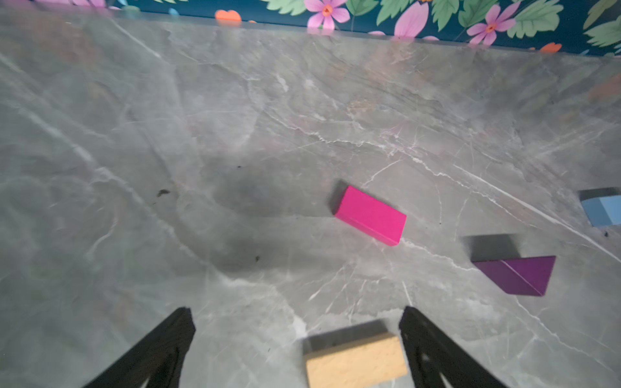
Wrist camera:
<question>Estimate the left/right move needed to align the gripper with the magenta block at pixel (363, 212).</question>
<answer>Should be 5.7 centimetres right.</answer>
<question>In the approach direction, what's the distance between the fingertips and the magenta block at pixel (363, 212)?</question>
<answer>Roughly 10.9 centimetres ahead of the tips.</answer>
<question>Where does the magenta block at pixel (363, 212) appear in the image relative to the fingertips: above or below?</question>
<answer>In the image, the magenta block at pixel (363, 212) is above the fingertips.</answer>
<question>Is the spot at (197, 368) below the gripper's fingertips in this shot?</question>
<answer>Yes.</answer>
